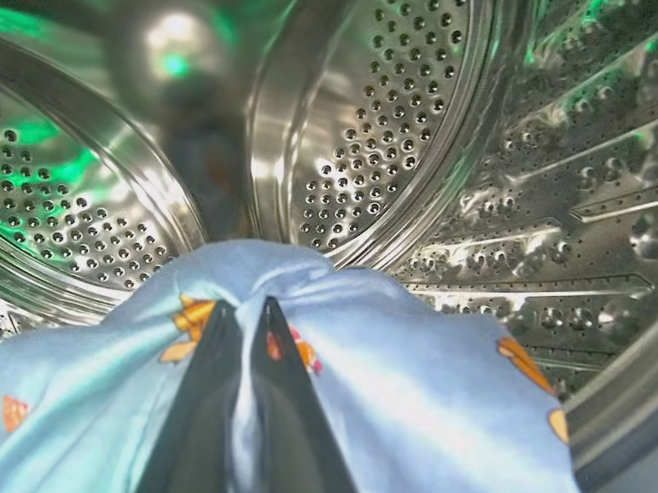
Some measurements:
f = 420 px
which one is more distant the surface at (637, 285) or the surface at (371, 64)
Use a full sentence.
Comparing how far the surface at (637, 285) and the surface at (371, 64) are from the camera, the farther is the surface at (371, 64).
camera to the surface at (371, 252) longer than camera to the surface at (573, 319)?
yes
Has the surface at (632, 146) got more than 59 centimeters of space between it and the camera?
no
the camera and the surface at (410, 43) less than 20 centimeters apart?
no
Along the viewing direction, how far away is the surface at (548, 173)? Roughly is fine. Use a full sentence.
The estimated depth of the surface at (548, 173) from the camera is 32 centimeters.
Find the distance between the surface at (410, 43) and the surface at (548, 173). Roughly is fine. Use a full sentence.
The surface at (410, 43) and the surface at (548, 173) are 14 centimeters apart.
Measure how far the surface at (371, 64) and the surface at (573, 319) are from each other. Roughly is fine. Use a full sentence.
The distance of the surface at (371, 64) from the surface at (573, 319) is about 23 centimeters.
